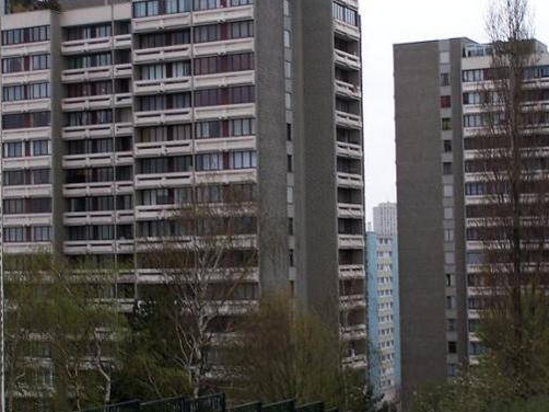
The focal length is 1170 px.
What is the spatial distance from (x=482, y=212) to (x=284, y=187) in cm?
2406

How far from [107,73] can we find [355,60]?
13901 millimetres

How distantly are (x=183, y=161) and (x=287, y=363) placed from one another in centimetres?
2566

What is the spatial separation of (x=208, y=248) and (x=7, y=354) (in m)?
8.73

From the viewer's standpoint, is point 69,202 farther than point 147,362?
Yes

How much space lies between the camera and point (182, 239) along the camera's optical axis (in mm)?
46601

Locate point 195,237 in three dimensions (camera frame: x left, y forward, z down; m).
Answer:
(3.08, 45.32, 1.21)

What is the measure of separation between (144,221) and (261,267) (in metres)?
9.01

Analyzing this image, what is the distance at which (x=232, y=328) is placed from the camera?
45.6 m

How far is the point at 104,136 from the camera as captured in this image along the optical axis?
65.4 meters

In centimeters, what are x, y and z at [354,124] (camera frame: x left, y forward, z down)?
(-448, 6508, -455)

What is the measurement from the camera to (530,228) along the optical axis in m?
36.8

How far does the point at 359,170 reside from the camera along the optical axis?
216 feet

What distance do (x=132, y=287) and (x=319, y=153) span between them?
12.5 m

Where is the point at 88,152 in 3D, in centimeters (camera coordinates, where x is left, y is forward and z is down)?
(1054, 6584, -300)

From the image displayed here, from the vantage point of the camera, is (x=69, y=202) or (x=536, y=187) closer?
(x=536, y=187)

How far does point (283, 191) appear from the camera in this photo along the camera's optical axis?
60.7 m

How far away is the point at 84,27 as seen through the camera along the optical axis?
65870 mm

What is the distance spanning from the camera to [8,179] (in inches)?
2618

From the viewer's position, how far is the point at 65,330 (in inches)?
1652

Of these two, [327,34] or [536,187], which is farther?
[327,34]
